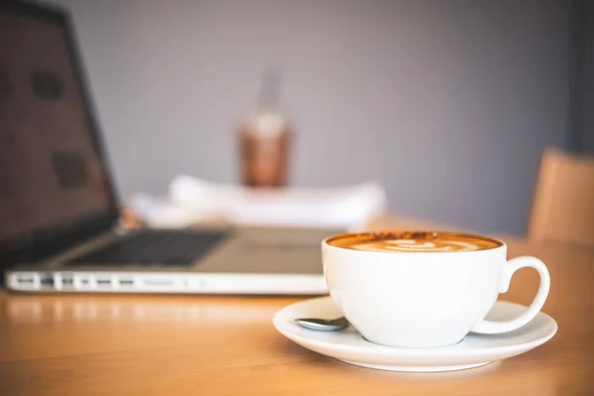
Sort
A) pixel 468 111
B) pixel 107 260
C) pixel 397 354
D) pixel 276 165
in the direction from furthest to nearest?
1. pixel 468 111
2. pixel 276 165
3. pixel 107 260
4. pixel 397 354

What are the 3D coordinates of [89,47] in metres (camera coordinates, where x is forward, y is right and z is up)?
(2.57, -0.70, 0.51)

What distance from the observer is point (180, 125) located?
2.71 meters

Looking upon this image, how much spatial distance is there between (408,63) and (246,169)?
3.47 ft

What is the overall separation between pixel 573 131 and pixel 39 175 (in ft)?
9.02

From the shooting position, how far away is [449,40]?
117 inches

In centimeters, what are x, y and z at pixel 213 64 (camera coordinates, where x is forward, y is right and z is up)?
(272, -30, 48)

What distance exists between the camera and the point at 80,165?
1.05 m

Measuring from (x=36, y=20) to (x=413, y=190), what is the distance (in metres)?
2.16

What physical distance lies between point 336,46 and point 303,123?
0.31 meters

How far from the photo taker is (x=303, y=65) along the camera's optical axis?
2.82 metres

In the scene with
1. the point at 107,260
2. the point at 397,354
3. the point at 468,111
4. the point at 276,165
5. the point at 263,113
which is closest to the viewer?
the point at 397,354

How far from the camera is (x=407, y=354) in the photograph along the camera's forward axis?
0.43 meters

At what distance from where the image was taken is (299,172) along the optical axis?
287 cm

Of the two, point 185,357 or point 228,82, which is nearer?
point 185,357

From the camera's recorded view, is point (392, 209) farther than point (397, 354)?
Yes

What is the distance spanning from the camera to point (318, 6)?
110 inches

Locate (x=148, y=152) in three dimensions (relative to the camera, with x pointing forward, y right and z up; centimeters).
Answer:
(268, -52, 16)

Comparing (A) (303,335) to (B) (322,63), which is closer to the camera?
(A) (303,335)

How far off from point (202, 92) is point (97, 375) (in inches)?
91.2

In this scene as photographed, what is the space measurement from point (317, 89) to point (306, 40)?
7.3 inches

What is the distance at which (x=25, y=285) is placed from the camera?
71cm

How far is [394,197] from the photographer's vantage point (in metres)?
2.97
